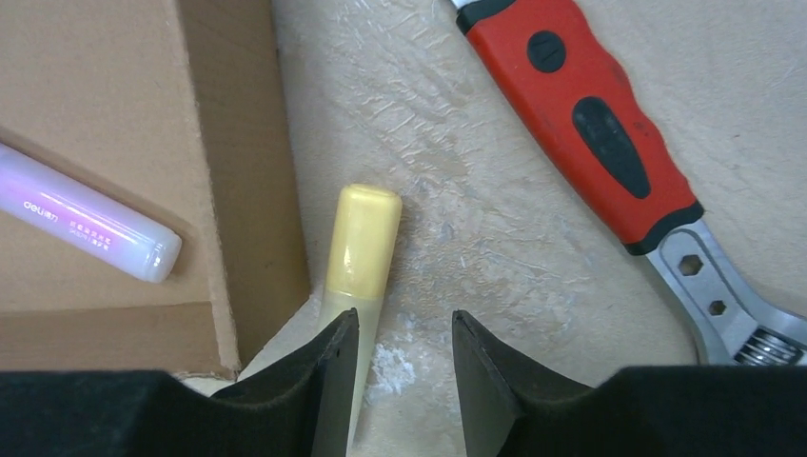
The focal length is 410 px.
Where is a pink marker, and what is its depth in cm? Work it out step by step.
Position in the image: (43, 197)
Endpoints: (68, 242), (93, 191)
Size in the image = √((93 - 68)² + (242 - 191)²) = 57 px
Physical size ≈ 2.2 cm
Depth = focal length · physical size / size in the image = 410 · 2.2 / 57 = 15.8 cm
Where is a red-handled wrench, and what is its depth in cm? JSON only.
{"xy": [561, 80], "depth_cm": 13.9}
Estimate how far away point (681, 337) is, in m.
0.17
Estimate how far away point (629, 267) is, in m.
0.17
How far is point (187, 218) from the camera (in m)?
0.17
